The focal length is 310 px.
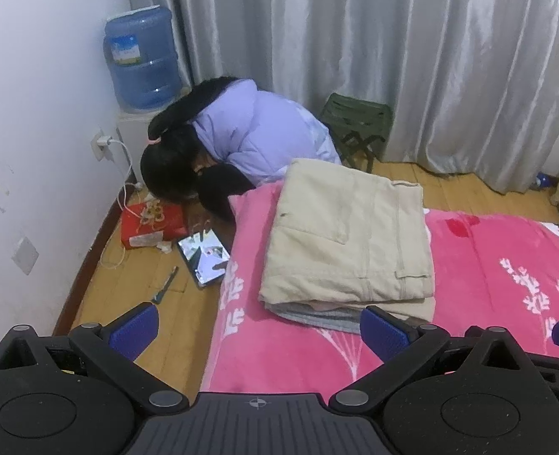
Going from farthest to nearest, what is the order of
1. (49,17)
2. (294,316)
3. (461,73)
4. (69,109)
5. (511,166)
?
(511,166), (461,73), (69,109), (49,17), (294,316)

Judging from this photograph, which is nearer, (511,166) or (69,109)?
(69,109)

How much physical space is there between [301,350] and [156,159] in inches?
21.78

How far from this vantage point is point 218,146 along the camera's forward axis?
760 millimetres

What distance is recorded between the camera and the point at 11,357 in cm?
6.2

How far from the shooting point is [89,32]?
0.787m

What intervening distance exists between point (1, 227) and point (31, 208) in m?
0.125

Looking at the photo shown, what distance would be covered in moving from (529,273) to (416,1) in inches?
39.28

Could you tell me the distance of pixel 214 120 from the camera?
73.4cm

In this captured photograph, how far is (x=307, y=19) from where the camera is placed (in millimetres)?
1013

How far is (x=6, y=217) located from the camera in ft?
1.962

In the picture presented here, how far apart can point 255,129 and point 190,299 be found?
570 mm

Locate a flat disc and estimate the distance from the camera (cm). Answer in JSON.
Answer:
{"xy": [37, 413], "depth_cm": 4.2}

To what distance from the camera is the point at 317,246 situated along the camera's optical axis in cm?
39.9

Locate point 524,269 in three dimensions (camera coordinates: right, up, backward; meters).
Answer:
(0.482, -0.076, -0.483)

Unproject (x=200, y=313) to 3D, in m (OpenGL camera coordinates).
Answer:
(-0.243, -0.266, -0.949)

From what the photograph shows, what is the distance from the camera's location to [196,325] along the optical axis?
3.032 feet

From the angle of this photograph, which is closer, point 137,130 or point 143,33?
point 143,33
